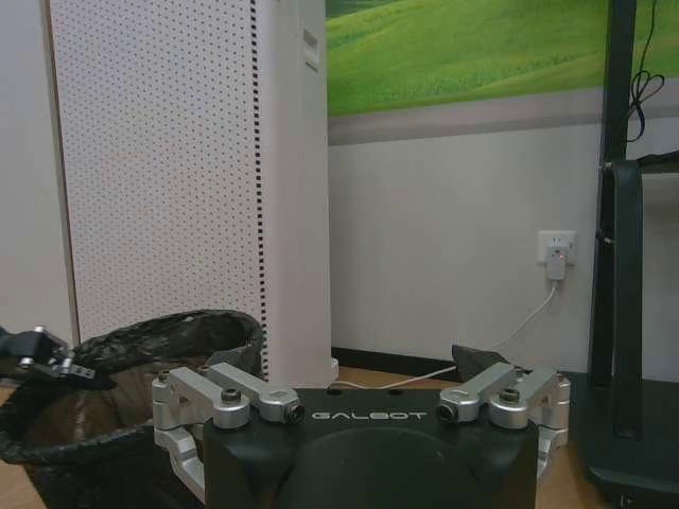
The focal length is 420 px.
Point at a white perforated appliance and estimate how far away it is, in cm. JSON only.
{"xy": [192, 100], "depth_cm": 77.4}
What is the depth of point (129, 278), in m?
0.90
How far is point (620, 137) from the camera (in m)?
0.84
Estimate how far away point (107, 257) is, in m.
0.91
